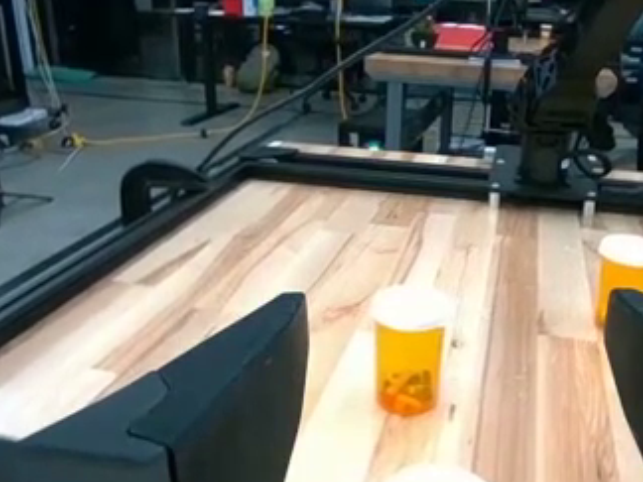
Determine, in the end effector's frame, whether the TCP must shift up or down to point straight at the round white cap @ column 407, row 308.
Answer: Down.
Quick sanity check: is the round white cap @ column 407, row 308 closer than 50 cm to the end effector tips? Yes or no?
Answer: Yes.
